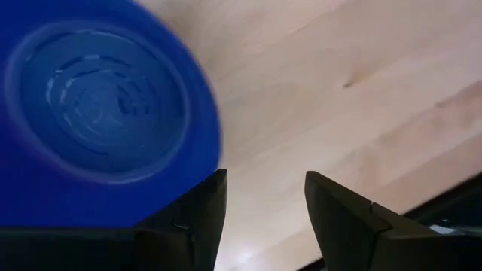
[request] If the gripper were to line up with the dark blue bowl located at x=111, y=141, would it shift left or right?
[reply] left
[request] How far must the jaws travel forward to reach the level of the dark blue bowl? Answer in millimetres.
[reply] ~38 mm
[request] How far is the dark blue bowl from the tool's pointing line, up or down, in the wrist camera image? Answer in millimetres.
[reply] 4 mm up
